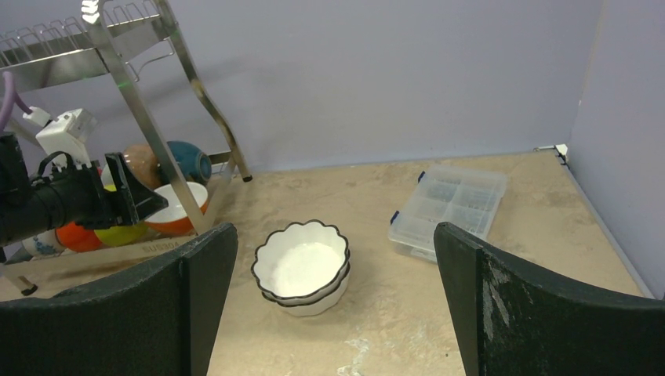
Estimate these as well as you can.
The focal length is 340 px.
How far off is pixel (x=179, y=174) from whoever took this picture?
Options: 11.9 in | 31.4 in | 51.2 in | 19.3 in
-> 19.3 in
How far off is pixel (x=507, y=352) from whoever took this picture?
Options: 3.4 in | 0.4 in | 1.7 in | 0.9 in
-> 3.4 in
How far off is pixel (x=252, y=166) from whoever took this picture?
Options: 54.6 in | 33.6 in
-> 33.6 in
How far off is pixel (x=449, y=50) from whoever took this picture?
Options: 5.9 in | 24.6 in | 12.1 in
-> 24.6 in
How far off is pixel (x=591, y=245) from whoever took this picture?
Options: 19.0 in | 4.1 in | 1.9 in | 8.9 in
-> 19.0 in
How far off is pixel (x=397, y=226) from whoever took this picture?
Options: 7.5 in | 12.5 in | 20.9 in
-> 20.9 in
